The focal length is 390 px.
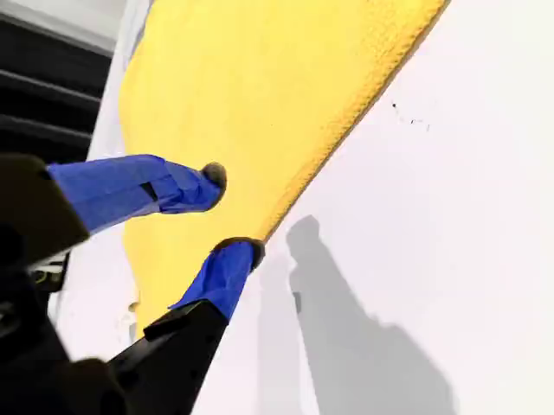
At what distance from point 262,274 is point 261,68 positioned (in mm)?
100

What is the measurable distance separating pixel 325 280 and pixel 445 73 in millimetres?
79

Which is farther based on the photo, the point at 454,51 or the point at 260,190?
the point at 260,190

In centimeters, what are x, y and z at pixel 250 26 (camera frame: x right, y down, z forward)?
(-1.5, -9.3, 20.3)

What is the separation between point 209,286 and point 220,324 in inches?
0.57

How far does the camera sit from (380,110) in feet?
0.43

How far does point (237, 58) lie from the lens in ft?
0.70

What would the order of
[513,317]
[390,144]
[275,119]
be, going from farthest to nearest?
[275,119] → [390,144] → [513,317]

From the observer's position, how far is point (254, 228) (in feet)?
0.61

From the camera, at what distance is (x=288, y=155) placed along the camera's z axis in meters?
0.17

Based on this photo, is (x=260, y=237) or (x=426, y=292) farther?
(x=260, y=237)

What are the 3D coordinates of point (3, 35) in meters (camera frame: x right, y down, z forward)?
(-1.096, -0.679, 1.539)

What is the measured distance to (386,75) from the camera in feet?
0.42

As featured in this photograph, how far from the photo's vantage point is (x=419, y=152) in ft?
0.38

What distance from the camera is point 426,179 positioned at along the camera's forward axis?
0.11 meters

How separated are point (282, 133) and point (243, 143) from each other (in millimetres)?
35

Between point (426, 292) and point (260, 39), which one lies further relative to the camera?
point (260, 39)

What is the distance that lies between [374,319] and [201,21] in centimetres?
22.6

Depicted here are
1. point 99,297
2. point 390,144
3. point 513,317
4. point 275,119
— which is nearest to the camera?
point 513,317

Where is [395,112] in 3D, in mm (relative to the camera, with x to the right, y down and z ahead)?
(37, -30, 125)

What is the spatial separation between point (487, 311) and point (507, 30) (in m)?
0.07

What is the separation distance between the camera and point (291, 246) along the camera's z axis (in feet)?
0.54

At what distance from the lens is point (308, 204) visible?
6.18 inches
